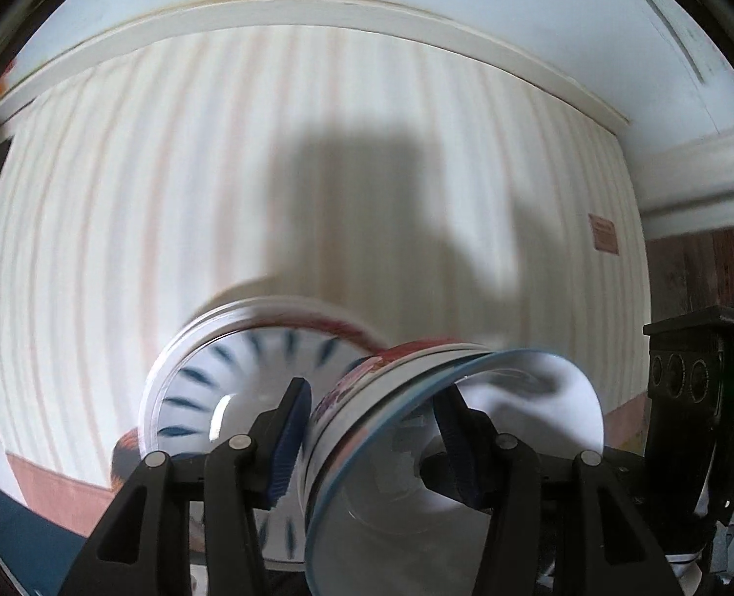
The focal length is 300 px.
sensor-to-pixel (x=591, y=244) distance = 302 mm.
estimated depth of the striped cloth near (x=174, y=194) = 192 mm.
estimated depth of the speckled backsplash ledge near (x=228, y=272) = Speckled backsplash ledge not found.
